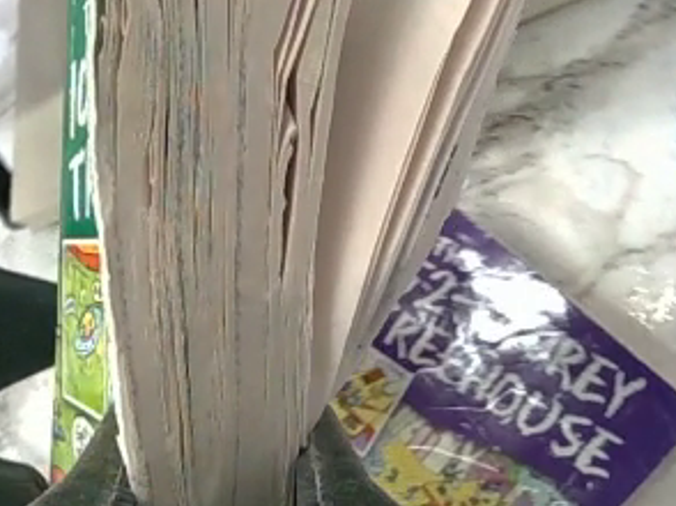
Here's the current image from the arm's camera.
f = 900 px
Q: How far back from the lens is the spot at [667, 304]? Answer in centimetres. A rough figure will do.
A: Looking through the camera, the spot at [667, 304] is about 32 cm away.
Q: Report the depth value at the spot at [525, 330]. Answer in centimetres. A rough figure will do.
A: The range from the camera to the spot at [525, 330] is 33 cm.
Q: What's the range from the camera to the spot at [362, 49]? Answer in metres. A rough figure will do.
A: The distance between the lens and the spot at [362, 49] is 0.12 m.
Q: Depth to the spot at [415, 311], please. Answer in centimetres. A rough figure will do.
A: The camera is separated from the spot at [415, 311] by 35 cm.
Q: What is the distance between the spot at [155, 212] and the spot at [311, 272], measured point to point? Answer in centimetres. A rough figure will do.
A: The Euclidean distance from the spot at [155, 212] to the spot at [311, 272] measures 2 cm.
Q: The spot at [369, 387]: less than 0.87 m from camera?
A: Yep.
